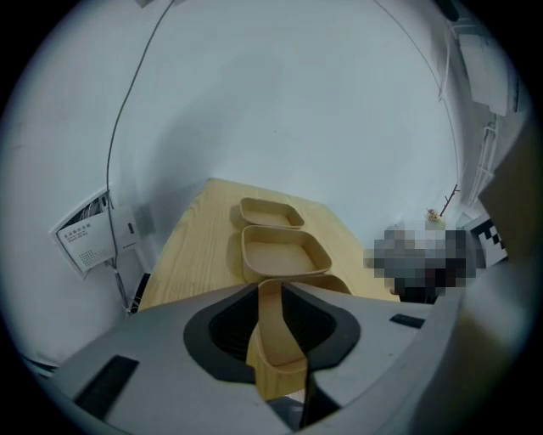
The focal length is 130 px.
How far is the surface at [184, 196] from the surface at [335, 177]? I need it in cm. Answer: 72.4cm
Looking at this photo, what's the depth of the surface at [383, 148]? I need it in cm. Answer: 52.9cm
How much is the distance from the surface at [355, 279] to the surface at [383, 148]? I need it in cm. Answer: 72.8cm
From the camera, how far is the surface at [355, 279]? I need it in cm. Answer: 27.7cm
Determine whether the surface at [335, 177] or the surface at [212, 127] is closer to the camera. Answer: the surface at [212, 127]
How far does the camera sit from the surface at [181, 181]? I need it in cm. Answer: 46.8cm
